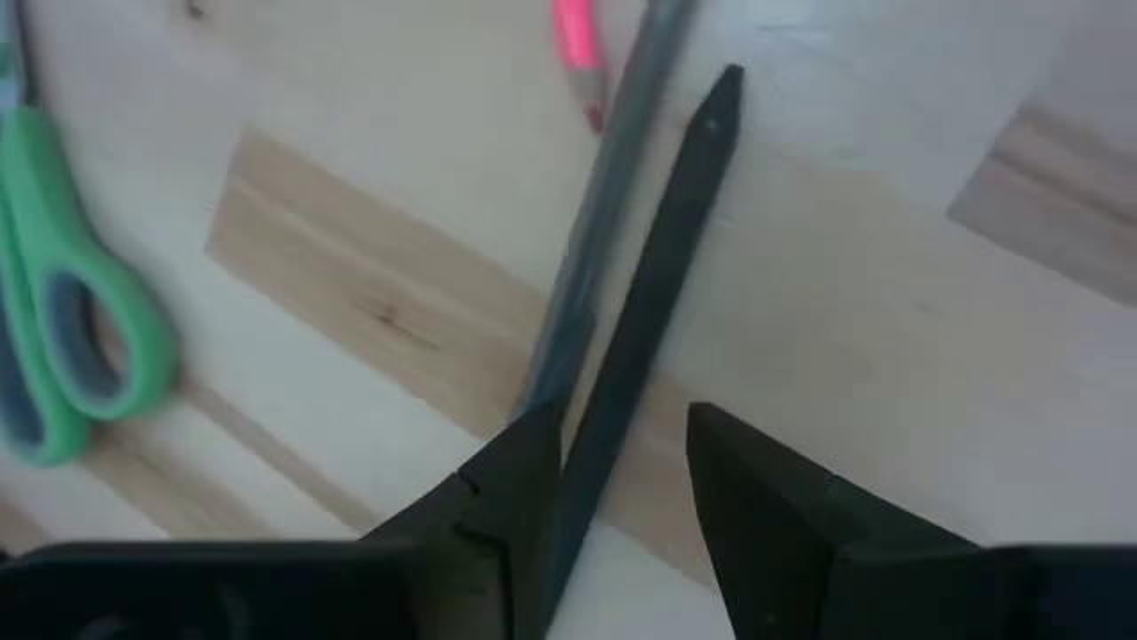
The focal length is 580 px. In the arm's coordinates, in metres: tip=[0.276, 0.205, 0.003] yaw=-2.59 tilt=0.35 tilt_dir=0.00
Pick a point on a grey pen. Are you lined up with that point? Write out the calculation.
Grey pen: at (571, 317)
Going straight down, the gripper lands at: (642, 400)
Offset right in the picture ≈ -0.016 m
Offset up in the picture ≈ 0.017 m
Picture right, in the arm's axes = (cos(yaw), sin(yaw)) = (cos(-2.59), sin(-2.59)) = (-0.852, -0.524)
Picture up, in the arm's axes = (-sin(yaw), cos(yaw)) = (0.524, -0.852)
Move = offset right × picture right + offset up × picture up = -0.016 × (-0.852, -0.524) + 0.017 × (0.524, -0.852) = (0.023, -0.006) m
New position = tip + move = (0.276, 0.205) + (0.023, -0.006) = (0.299, 0.199) m
Distance to move = √(0.023² + (-0.006)²) = 0.024 m
Lined up (within 0.02 m)? 0.024 ≥ 0.02, so no
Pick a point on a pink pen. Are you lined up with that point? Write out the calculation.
Pink pen: at (578, 41)
Going straight down, the gripper lands at: (642, 400)
Offset right in the picture ≈ -0.015 m
Offset up in the picture ≈ 0.074 m
Picture right, in the arm's axes = (cos(yaw), sin(yaw)) = (cos(-2.59), sin(-2.59)) = (-0.852, -0.524)
Picture up, in the arm's axes = (-sin(yaw), cos(yaw)) = (0.524, -0.852)
Move = offset right × picture right + offset up × picture up = -0.015 × (-0.852, -0.524) + 0.074 × (0.524, -0.852) = (0.052, -0.055) m
New position = tip + move = (0.276, 0.205) + (0.052, -0.055) = (0.328, 0.150) m
Distance to move = √(0.052² + (-0.055)²) = 0.076 m
Lined up (within 0.02 m)? 0.076 ≥ 0.02, so no
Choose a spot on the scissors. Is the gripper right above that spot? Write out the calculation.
Scissors: at (64, 390)
Going straight down, the gripper lands at: (642, 400)
Offset right in the picture ≈ -0.164 m
Offset up in the picture ≈ -0.009 m
Picture right, in the arm's axes = (cos(yaw), sin(yaw)) = (cos(-2.59), sin(-2.59)) = (-0.852, -0.524)
Picture up, in the arm's axes = (-sin(yaw), cos(yaw)) = (0.524, -0.852)
Move = offset right × picture right + offset up × picture up = -0.164 × (-0.852, -0.524) + (-0.009) × (0.524, -0.852) = (0.135, 0.094) m
New position = tip + move = (0.276, 0.205) + (0.135, 0.094) = (0.411, 0.299) m
Distance to move = √(0.135² + 0.094²) = 0.165 m
Lined up (within 0.02 m)? 0.165 ≥ 0.02, so no
